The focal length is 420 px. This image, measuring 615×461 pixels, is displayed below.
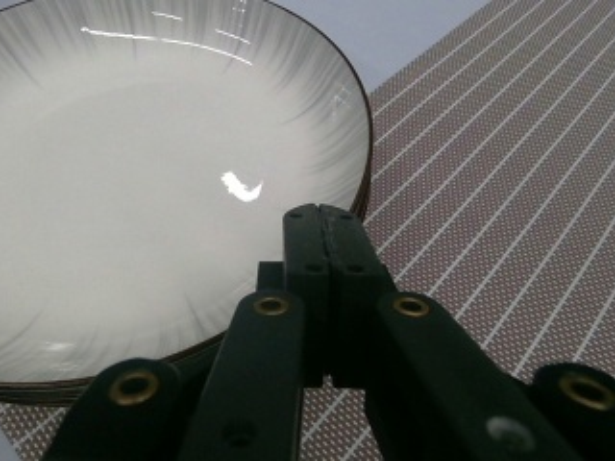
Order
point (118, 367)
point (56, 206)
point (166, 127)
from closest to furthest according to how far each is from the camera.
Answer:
point (118, 367) → point (56, 206) → point (166, 127)

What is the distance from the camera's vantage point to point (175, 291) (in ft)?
0.505

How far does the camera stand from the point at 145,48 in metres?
0.209

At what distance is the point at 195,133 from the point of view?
196 mm

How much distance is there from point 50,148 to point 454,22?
245 mm

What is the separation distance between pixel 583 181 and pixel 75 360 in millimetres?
221

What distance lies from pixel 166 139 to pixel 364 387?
0.155m

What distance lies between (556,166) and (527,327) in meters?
0.088

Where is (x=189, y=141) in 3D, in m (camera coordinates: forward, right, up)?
(0.193, -0.056, 0.042)

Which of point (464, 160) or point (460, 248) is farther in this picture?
point (464, 160)

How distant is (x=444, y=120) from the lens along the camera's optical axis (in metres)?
0.216

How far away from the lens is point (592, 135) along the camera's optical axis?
215 millimetres

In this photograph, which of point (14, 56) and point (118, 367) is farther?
point (14, 56)

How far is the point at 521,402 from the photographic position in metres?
0.051

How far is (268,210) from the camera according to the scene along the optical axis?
0.576 feet

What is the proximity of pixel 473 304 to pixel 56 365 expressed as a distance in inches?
5.78

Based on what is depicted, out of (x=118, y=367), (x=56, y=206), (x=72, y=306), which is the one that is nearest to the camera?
(x=118, y=367)

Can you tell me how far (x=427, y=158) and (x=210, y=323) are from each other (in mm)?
127

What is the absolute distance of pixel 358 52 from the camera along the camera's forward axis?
24.5cm

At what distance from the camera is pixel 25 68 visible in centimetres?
19.2

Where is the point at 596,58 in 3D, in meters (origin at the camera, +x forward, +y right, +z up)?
(0.251, 0.168, 0.100)

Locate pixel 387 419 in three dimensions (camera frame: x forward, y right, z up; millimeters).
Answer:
(70, 13, -31)

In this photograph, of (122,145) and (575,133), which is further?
(575,133)
